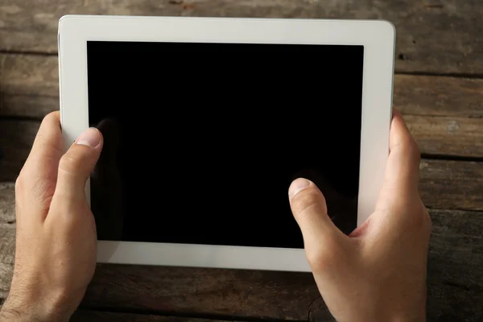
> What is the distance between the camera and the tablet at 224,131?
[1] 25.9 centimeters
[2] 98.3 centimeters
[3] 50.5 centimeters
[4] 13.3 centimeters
3
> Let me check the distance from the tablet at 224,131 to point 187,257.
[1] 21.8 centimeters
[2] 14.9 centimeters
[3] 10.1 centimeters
3
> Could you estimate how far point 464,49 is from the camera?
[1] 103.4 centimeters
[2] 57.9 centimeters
2
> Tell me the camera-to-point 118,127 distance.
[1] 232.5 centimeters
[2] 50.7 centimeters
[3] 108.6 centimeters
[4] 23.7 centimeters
2
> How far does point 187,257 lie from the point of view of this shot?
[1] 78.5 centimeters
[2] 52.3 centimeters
2
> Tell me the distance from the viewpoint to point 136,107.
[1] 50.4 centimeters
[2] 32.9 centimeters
1
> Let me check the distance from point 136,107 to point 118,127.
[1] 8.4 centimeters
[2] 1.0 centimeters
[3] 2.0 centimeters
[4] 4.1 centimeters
3
